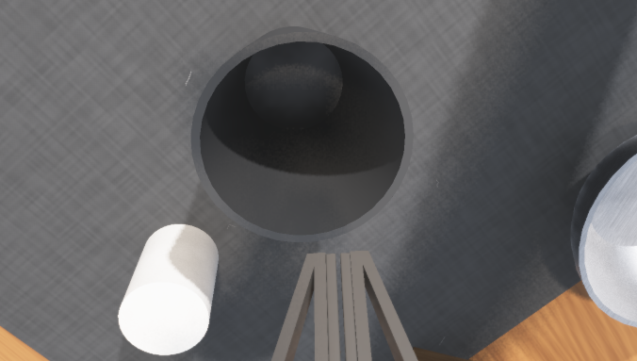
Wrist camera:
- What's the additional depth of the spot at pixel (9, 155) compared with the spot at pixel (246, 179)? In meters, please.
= 0.057
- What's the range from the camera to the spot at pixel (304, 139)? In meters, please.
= 0.275
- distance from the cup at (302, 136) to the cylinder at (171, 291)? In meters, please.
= 0.094
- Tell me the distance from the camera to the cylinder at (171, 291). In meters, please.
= 0.256
